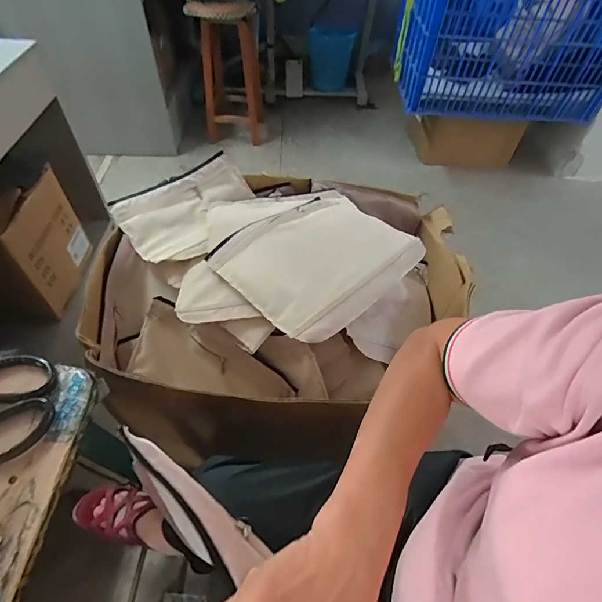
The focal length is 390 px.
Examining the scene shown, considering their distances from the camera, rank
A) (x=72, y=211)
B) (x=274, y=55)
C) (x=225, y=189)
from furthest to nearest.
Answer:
(x=274, y=55) → (x=72, y=211) → (x=225, y=189)

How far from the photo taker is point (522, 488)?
0.273 metres

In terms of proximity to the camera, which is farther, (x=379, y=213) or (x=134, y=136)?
(x=134, y=136)

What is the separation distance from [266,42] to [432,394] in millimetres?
2203

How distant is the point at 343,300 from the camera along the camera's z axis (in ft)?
1.950

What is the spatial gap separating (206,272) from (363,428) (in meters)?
0.408

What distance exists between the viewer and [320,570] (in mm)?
251

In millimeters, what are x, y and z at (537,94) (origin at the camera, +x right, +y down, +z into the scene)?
(956, -835, 1588)

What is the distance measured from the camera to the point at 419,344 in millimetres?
383

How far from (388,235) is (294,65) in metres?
1.797

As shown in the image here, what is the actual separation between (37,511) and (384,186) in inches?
73.55

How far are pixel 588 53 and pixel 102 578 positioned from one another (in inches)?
92.21

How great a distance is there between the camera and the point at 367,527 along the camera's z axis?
0.275m

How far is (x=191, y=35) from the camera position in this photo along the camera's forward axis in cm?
182.2

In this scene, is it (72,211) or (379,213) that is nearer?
(379,213)

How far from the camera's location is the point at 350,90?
213.9 centimetres

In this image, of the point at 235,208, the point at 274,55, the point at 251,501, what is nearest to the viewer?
the point at 251,501

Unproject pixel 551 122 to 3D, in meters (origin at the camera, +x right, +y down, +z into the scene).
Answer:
(1.095, -0.781, 1.717)

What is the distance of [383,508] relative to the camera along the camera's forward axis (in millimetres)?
288

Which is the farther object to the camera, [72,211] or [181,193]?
[72,211]

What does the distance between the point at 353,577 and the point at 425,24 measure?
5.463 ft

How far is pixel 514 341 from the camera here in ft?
0.964

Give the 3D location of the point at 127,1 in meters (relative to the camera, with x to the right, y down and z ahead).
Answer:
(-0.592, -1.021, 1.340)
